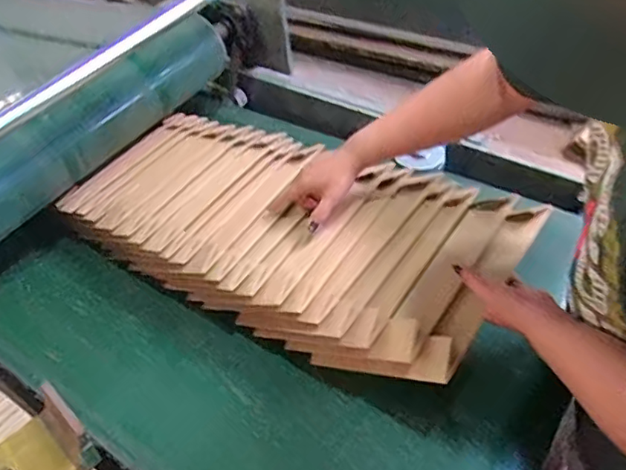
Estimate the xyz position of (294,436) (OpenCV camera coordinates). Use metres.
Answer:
(-0.023, 0.260, 0.729)

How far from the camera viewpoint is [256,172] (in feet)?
3.011

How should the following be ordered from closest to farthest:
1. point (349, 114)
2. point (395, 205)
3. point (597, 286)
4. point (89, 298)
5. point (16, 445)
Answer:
1. point (597, 286)
2. point (16, 445)
3. point (395, 205)
4. point (89, 298)
5. point (349, 114)

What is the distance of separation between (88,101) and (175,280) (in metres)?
0.359

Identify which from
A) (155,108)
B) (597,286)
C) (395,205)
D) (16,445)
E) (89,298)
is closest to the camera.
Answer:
(597,286)

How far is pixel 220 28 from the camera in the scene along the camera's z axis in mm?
1228

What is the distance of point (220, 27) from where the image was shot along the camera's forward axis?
1227 mm

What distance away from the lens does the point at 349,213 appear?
0.783 metres

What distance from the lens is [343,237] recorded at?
30.37 inches

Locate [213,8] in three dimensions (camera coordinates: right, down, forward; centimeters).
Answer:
(-21.3, -48.6, 121.5)

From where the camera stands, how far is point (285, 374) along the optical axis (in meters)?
0.790

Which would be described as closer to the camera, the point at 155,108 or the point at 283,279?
the point at 283,279

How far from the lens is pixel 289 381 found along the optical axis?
78.1 centimetres

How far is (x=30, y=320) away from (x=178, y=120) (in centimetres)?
46.3

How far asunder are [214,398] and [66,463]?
0.197 m

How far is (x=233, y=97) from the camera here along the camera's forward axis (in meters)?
1.338

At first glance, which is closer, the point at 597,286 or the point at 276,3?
the point at 597,286

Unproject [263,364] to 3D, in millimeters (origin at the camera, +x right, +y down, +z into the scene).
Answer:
(-70, 185, 805)

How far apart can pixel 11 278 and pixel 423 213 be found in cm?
72.8

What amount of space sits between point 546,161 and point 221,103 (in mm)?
730

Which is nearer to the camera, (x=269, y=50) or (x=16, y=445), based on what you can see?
(x=16, y=445)

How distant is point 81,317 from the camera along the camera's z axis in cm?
91.3

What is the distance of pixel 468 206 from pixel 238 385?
40.8 cm
